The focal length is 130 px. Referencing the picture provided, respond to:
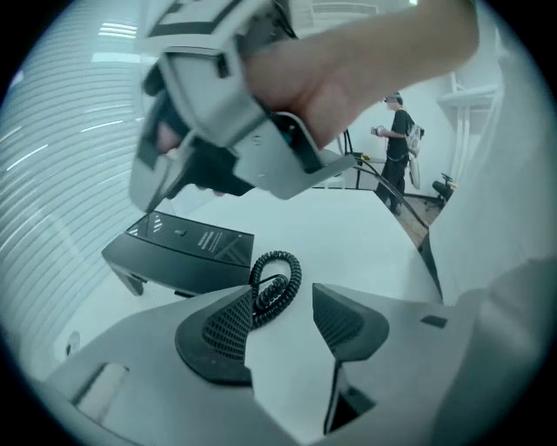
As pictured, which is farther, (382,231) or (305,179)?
(382,231)

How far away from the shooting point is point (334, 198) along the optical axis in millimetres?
481

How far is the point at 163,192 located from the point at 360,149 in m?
2.638

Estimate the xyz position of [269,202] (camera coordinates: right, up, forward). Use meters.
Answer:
(-0.036, 0.075, 0.487)

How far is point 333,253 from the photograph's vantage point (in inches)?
11.38

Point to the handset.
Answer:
[204,170]

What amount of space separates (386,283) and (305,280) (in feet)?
0.563

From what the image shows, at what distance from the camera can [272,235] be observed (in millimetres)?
353

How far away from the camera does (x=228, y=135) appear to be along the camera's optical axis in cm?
8.0

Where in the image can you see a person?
[399,131]

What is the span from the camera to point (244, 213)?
17.51 inches

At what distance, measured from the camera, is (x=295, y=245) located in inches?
12.56

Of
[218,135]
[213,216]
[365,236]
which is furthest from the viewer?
[213,216]

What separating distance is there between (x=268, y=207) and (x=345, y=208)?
26.7cm

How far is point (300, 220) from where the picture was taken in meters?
0.392

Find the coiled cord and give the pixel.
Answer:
(275, 279)

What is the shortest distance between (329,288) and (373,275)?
0.821 ft

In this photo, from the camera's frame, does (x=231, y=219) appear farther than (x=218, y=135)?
Yes

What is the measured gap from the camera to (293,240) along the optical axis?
13.02 inches

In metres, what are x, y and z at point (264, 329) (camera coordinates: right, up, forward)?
(-0.024, -0.172, 0.175)
